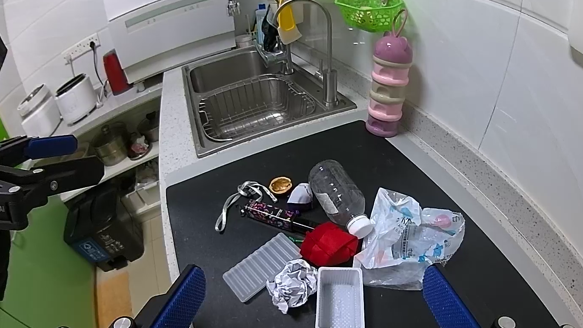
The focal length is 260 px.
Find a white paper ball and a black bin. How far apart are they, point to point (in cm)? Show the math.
White paper ball: at (292, 283), depth ≈ 28.2 cm
Black bin: at (103, 233), depth ≈ 100.5 cm
Offset in the image plane ≈ 106.5 cm
Depth offset = 100.5 − 28.2 = 72.3 cm
Total distance = √(offset in the image plane² + depth offset²) = √(106.5² + 72.3²) = 128.7 cm
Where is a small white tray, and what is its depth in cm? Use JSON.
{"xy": [339, 300], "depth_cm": 31.0}
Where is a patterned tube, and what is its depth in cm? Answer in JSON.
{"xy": [270, 213], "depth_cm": 38.0}
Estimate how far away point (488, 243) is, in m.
0.35
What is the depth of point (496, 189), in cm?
38.5
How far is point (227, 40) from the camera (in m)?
1.00
